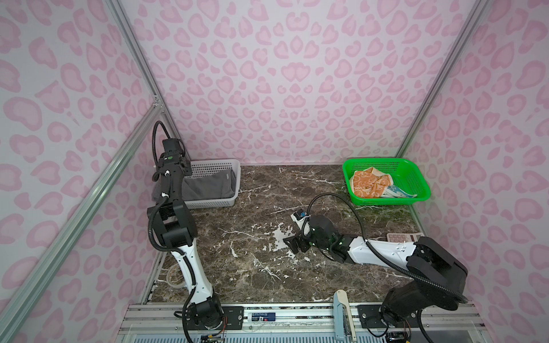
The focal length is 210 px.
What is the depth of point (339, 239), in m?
0.691
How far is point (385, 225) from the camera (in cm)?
98.2
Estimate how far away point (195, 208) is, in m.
1.029
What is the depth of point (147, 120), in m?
0.845
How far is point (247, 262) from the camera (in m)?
0.879
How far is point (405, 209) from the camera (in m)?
1.037
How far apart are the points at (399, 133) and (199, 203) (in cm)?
106.1
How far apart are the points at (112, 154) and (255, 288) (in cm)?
69.1
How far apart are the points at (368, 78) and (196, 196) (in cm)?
94.5
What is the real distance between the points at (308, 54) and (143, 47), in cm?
62.7
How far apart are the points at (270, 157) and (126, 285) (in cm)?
84.9
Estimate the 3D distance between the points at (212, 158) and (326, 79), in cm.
73.3
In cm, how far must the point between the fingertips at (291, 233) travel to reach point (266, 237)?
14.5
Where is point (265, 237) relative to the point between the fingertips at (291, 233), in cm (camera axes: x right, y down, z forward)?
-11.1, 4.1, 8.6
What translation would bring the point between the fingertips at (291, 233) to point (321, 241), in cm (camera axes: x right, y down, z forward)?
9.3, -0.7, -14.9
